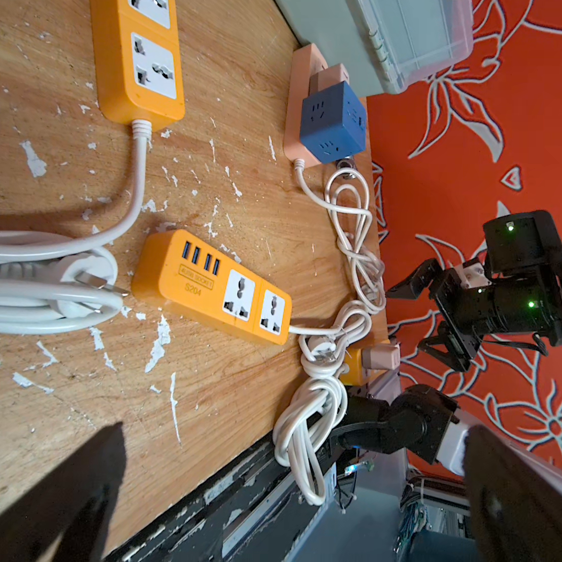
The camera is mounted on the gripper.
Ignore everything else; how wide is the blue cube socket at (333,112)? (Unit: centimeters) 8.3 cm
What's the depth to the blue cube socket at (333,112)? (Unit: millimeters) 381 mm
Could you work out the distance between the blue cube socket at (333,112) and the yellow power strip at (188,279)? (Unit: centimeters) 24.4 cm
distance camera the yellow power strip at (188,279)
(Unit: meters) 0.246 m
